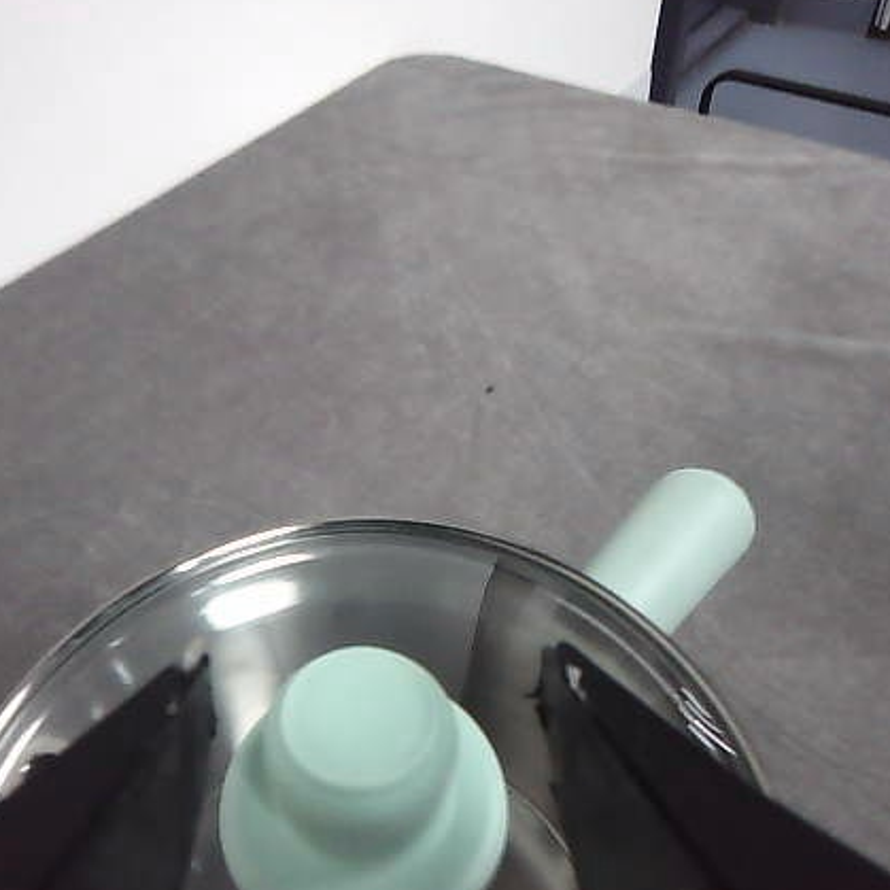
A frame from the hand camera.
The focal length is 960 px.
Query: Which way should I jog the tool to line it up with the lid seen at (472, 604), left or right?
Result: right
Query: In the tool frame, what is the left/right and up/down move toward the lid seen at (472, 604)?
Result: right 2.2 cm and down 4.8 cm
